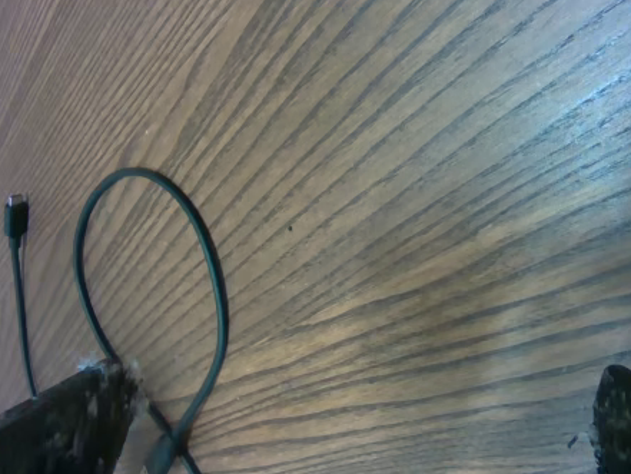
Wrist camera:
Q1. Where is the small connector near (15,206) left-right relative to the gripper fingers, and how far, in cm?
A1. 23.9 to the left

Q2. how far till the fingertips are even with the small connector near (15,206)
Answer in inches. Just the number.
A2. 8.2

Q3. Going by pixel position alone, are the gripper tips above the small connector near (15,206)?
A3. no

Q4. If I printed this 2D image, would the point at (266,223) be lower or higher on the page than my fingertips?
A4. higher

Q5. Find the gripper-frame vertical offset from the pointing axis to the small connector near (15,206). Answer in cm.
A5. 5.0 down

